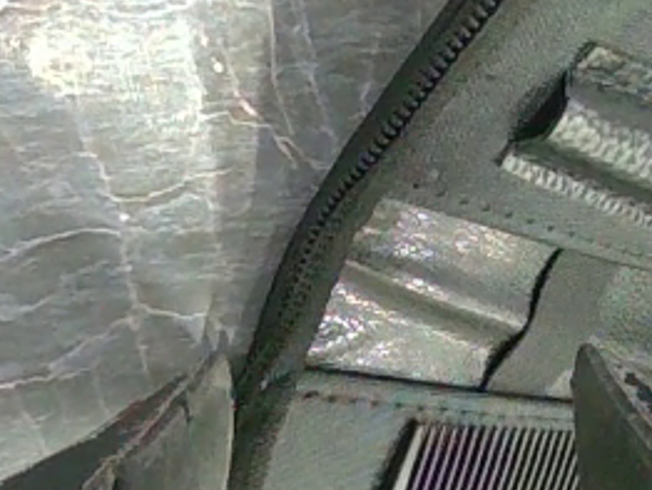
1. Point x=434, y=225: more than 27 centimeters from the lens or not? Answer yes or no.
no
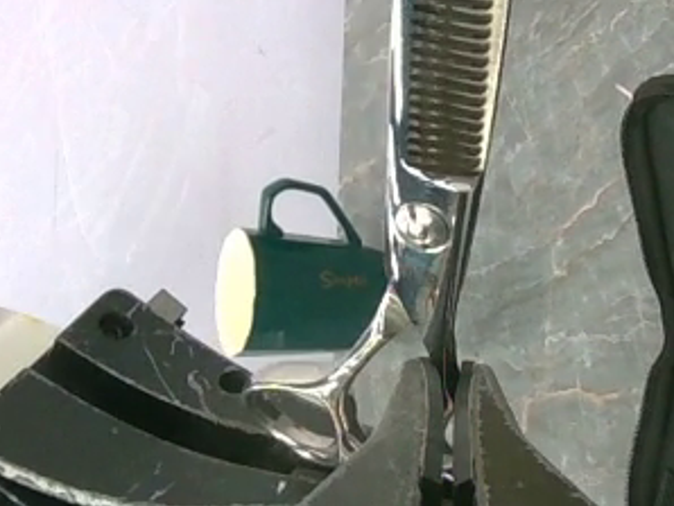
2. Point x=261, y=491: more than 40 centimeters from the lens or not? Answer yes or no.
no
